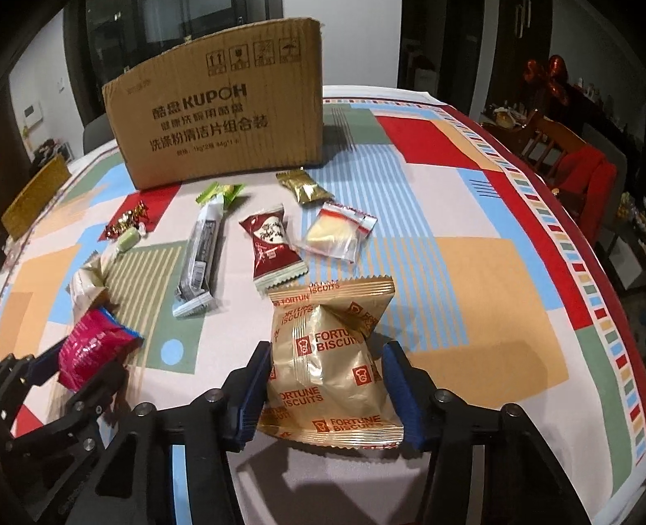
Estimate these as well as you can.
Say the depth of point (390, 453).
A. 17.9in B. 6.1in C. 10.4in D. 3.6in
D.
What margin of depth does point (341, 149) have over point (282, 278)?
A. 2.8in B. 4.8in C. 1.7in D. 8.2in
B.
Camera-to-point (176, 413) range?
A. 4.2in B. 2.5in C. 1.5in
B.
How far do you reckon point (282, 278) is from point (326, 93)?
A. 5.4in B. 10.8in C. 21.5in D. 2.7in
C.
Tell me the distance from the viewpoint to point (326, 93).
A. 20.1in B. 10.5in
A.
Point (176, 413) to point (390, 453), how far?
A. 0.9in B. 3.7in C. 1.8in
B.
how far is point (341, 149) from point (404, 423) in real life
A. 15.9in B. 23.0in C. 7.6in D. 11.0in
D.
